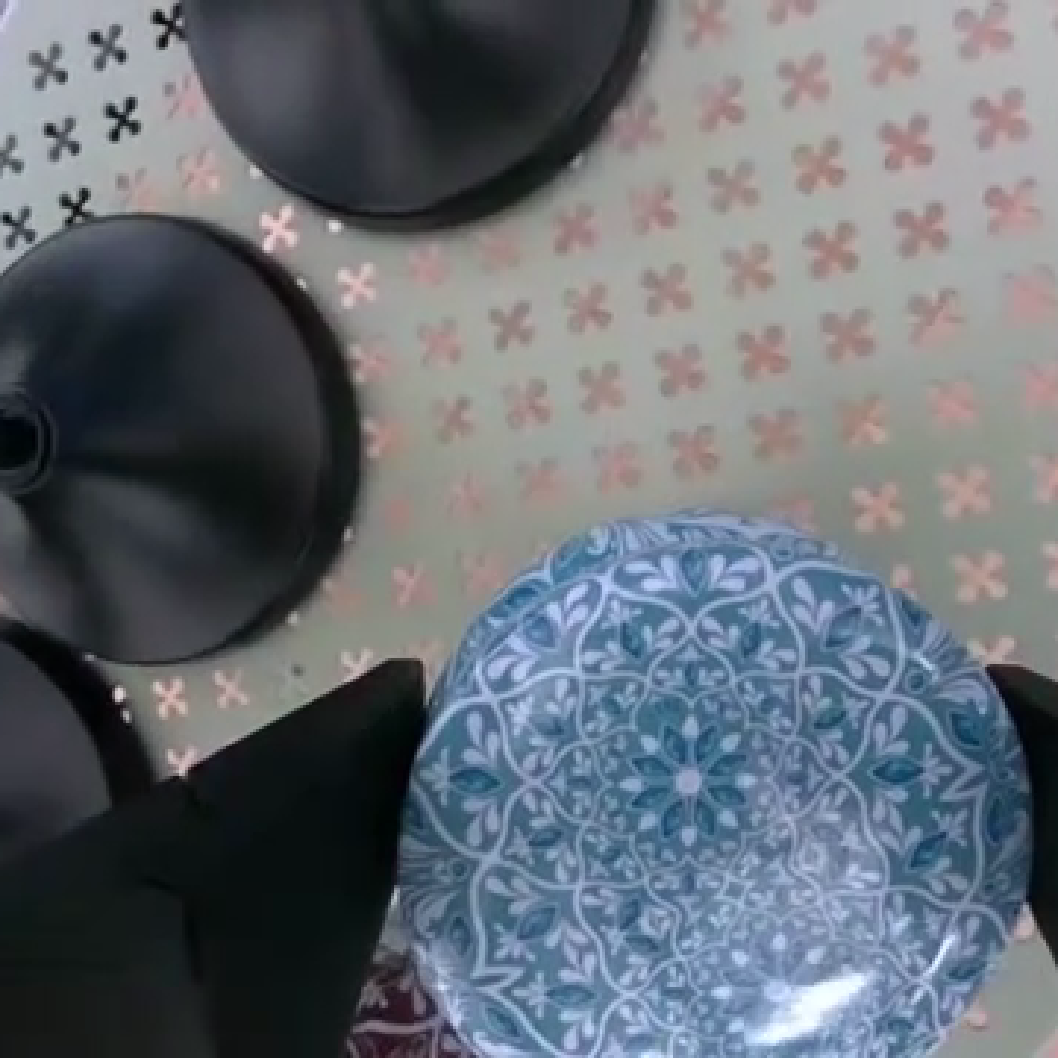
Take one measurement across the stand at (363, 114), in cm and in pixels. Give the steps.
Physical size: about 5.6 cm
Endpoints: (218, 114), (609, 114)
Size in the image = 609 - 218 = 391 px
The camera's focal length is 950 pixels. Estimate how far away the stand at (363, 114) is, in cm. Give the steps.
Depth = focal length * physical size / size in the image = 950 * 5.6 / 391 = 13.6 cm
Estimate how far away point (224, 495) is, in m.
0.133
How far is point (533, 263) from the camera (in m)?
0.133
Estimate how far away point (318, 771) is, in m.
0.077
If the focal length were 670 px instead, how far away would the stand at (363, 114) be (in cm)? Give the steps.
Depth = focal length * physical size / size in the image = 670 * 5.6 / 391 = 9.6 cm
